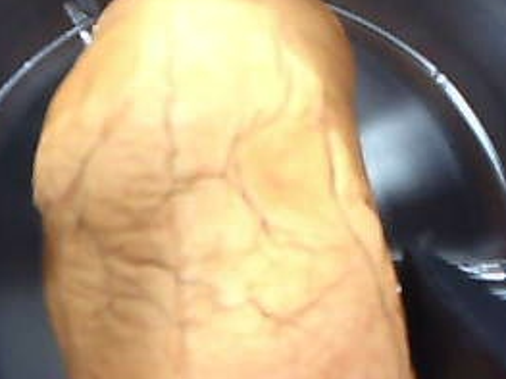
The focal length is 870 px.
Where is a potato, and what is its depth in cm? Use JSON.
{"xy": [224, 293], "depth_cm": 9.5}
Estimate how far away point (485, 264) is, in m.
0.162
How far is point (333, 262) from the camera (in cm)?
9.7
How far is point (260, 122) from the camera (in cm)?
9.9
